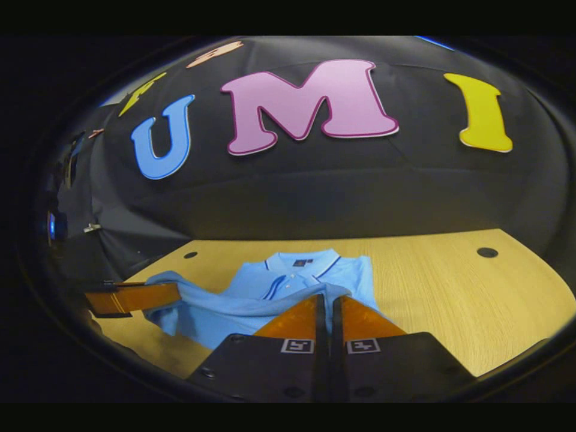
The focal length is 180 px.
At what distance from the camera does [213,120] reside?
1.248 feet

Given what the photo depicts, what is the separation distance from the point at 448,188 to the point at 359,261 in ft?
1.06

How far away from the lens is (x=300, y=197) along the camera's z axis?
467 mm

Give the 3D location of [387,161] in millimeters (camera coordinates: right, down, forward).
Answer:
(212, -145, 342)

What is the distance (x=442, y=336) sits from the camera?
113 mm

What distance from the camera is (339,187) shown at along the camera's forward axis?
421 mm

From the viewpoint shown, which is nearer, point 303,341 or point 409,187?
point 303,341

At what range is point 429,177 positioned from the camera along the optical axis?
0.33 metres

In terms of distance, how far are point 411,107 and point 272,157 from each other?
0.35 meters

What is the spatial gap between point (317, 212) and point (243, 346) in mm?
444

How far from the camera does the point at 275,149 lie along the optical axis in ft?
1.30

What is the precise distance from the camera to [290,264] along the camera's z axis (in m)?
0.43

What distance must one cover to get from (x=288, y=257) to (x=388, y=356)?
433mm

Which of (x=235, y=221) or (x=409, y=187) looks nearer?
(x=409, y=187)

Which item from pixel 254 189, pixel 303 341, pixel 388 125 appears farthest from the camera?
pixel 254 189

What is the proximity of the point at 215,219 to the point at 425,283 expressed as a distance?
2.103ft

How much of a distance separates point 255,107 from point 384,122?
0.29 meters

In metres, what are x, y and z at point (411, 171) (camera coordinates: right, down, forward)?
(0.275, -0.127, 0.335)

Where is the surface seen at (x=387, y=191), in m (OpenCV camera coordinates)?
(0.234, -0.073, 0.387)

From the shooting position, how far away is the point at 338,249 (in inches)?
18.66

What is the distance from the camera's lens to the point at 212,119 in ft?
1.24

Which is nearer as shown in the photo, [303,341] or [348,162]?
[303,341]

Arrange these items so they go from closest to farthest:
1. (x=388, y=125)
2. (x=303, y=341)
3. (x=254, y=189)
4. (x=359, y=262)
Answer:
1. (x=303, y=341)
2. (x=388, y=125)
3. (x=359, y=262)
4. (x=254, y=189)
